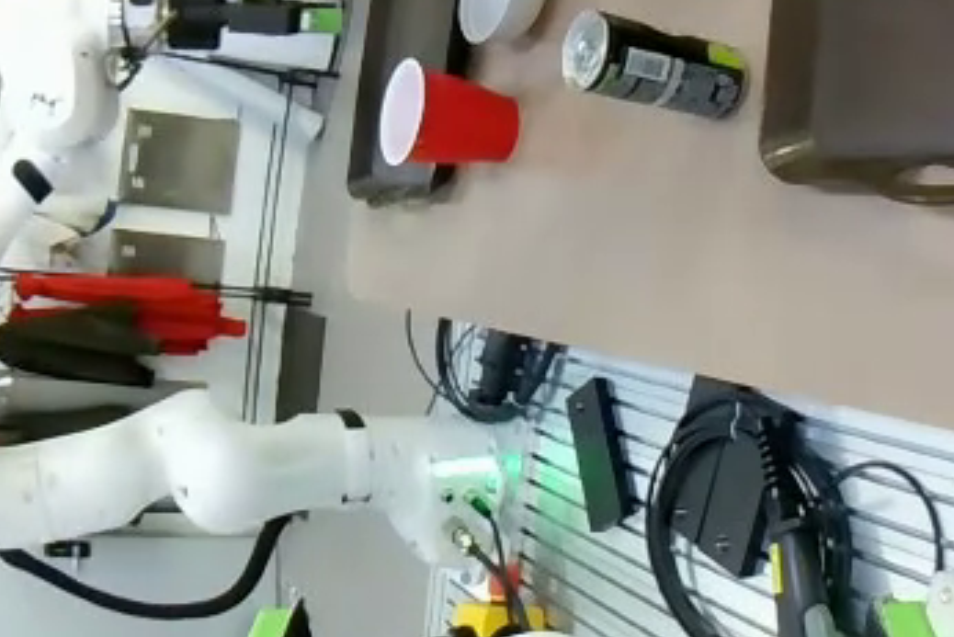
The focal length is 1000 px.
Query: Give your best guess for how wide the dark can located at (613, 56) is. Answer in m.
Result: 0.046
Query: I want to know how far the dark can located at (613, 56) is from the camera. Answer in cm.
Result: 58.7
